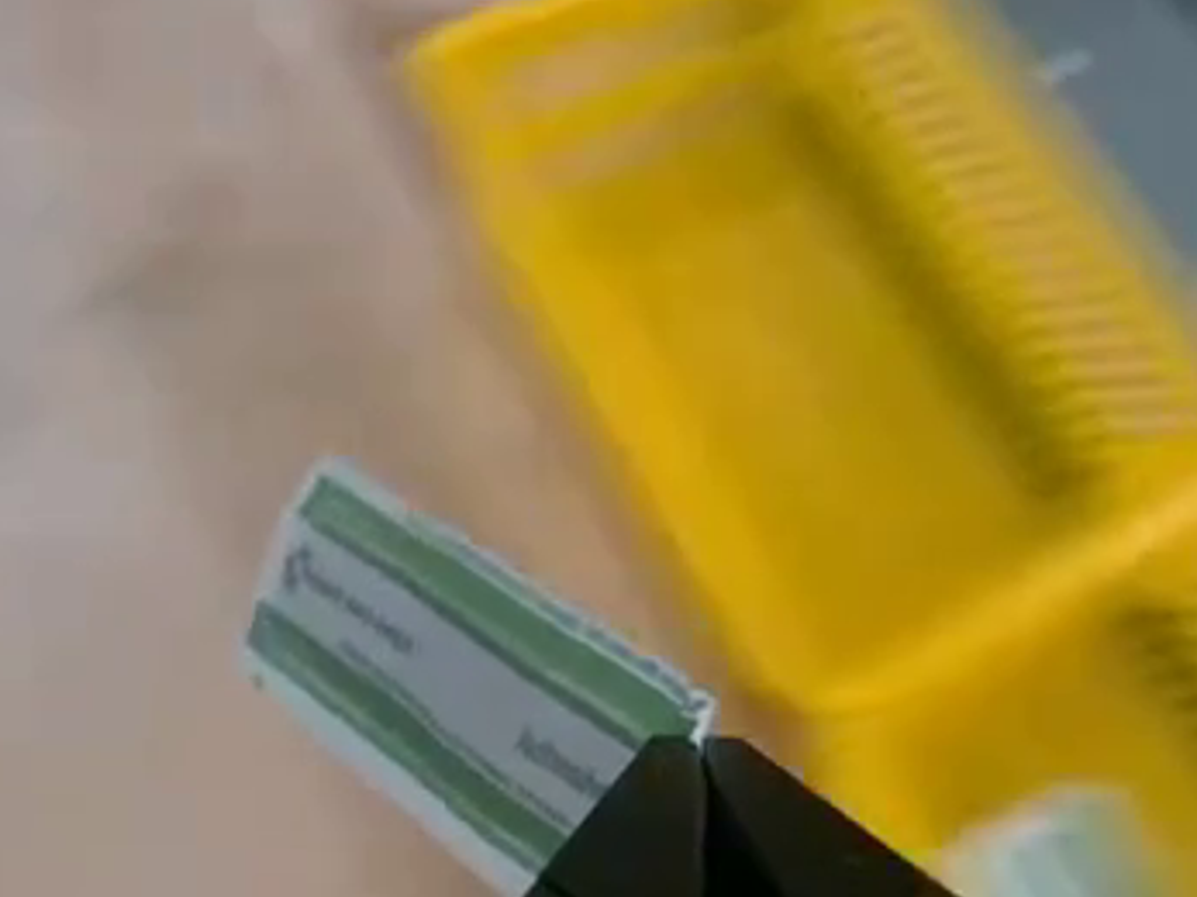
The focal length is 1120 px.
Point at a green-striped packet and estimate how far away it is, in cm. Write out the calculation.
Location: (470, 691)
Endpoints: (379, 789), (523, 582)
Size in the image = √((523 - 379)² + (789 - 582)²) = 252 px
Physical size ≈ 3.3 cm
Distance from the camera = focal length · physical size / size in the image = 1120 · 3.3 / 252 = 14.7 cm
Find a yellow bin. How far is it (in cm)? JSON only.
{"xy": [946, 436], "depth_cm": 26.2}
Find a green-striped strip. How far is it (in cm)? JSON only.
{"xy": [370, 712], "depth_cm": 14.4}
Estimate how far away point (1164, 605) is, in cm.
24.2
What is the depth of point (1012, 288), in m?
0.24
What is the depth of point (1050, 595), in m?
0.19
